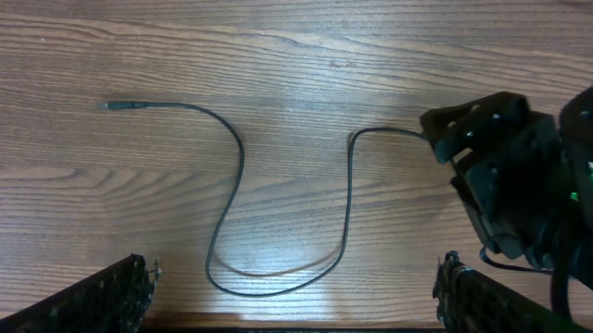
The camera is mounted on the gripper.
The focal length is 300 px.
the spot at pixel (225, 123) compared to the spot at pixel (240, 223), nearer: the spot at pixel (225, 123)
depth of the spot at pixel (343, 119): 0.351 metres
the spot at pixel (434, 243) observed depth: 0.388 metres
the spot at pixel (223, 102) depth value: 0.339 metres
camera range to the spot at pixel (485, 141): 0.215 metres
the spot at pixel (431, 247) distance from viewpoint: 0.389 metres
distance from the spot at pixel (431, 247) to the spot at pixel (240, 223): 0.247 metres
